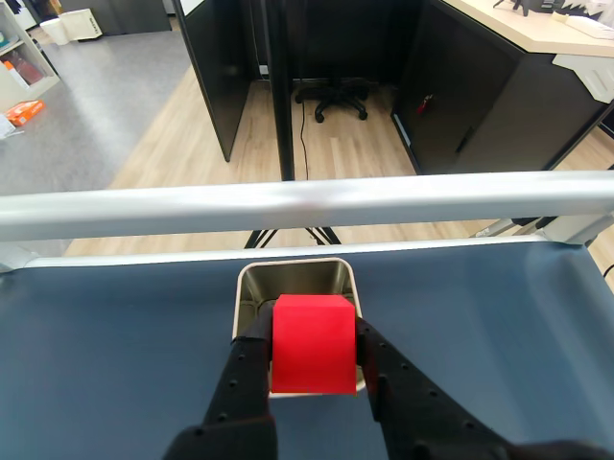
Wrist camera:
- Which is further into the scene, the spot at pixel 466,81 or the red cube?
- The spot at pixel 466,81.
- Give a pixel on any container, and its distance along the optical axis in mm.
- 298,274, 186 mm
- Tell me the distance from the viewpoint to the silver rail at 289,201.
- 208 mm.
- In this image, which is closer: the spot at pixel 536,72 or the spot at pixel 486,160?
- The spot at pixel 536,72.
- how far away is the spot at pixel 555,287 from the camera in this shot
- 245 mm.
